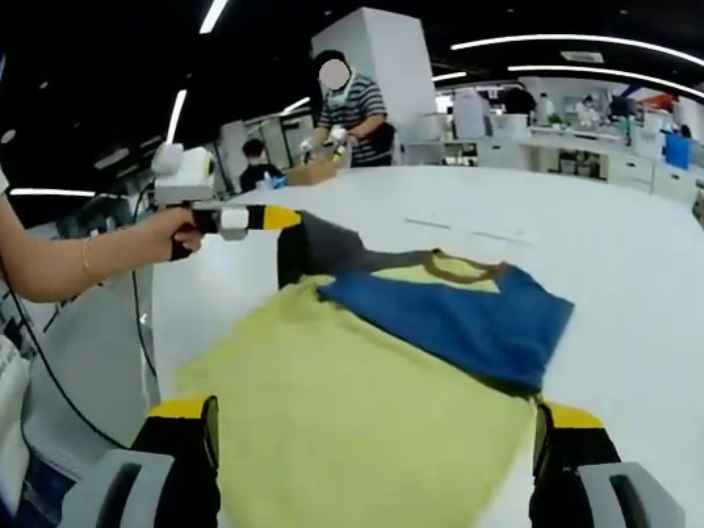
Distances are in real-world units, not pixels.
[request] dist the spot at pixel [457, 239] to the spot at pixel [407, 142]?
[reply] Around 2686 mm
[request] Which sits in front relative to the camera, the spot at pixel [284, 193] or the spot at pixel [407, 142]?
[reply] The spot at pixel [284, 193]
[request] Under 300 mm from the camera, the spot at pixel [356, 456]? (yes/no)
[reply] Yes
[request] What's the range from the camera to the spot at pixel [457, 239]?
[reply] Around 471 mm
[request] Is it the spot at pixel [369, 256] or the spot at pixel [451, 260] that's closer to the camera?
[reply] The spot at pixel [451, 260]
[request] what is distance of the spot at pixel [423, 46] to the camera
[reply] Around 2788 mm
[request] Distance, the spot at pixel [451, 260] to the spot at pixel [284, 193]?
[reply] Around 1109 mm
